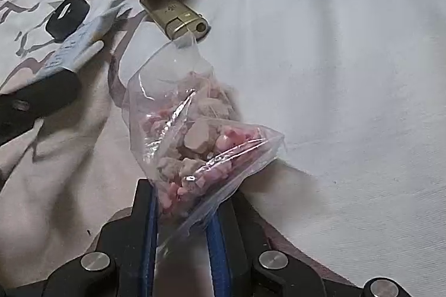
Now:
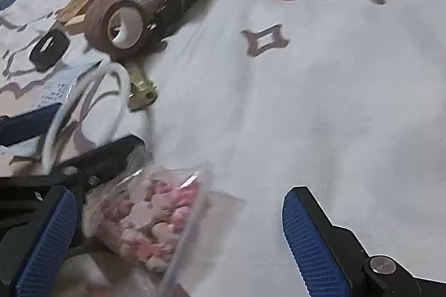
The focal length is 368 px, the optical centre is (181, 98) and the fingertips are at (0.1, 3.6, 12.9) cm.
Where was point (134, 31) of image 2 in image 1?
out of view
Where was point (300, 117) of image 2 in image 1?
[409, 14]
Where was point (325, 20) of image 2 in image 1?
out of view
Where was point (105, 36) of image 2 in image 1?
out of view
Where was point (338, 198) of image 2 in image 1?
out of view
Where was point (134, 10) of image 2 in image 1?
out of view
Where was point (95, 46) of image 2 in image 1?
out of view
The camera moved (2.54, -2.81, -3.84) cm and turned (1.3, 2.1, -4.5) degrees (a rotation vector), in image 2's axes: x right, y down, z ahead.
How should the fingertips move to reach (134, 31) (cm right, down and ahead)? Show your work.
Match in image 1: out of view, so can't triangulate
Estimated depth ≈ 25.3 cm
Right of the camera = (x - centre x) × depth / focal length = (134 - 181) × 25.3 / 368 = -3.2 cm
Down from the camera = (y - centre y) × depth / focal length = (31 - 98) × 25.3 / 368 = -4.6 cm
Offset = (right, down, depth) - fingertips = (-3.2, -4.6, 25.3) - (0.1, 3.6, 12.9) = (-3.3, -8.2, 12.4) cm
Between the fingers? no
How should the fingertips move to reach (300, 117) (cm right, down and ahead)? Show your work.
Match in image 1: (409, 14)
Lens distortion: too large to triangulate
Estimated depth ≈ 14.8 cm
Right of the camera ≈ 5.0 cm
Down from the camera ≈ 0.8 cm
Offset = (right, down, depth) - fingertips = (5.0, 0.8, 14.8) - (0.1, 3.6, 12.9) = (4.9, -2.8, 1.9) cm
Between the fingers? no
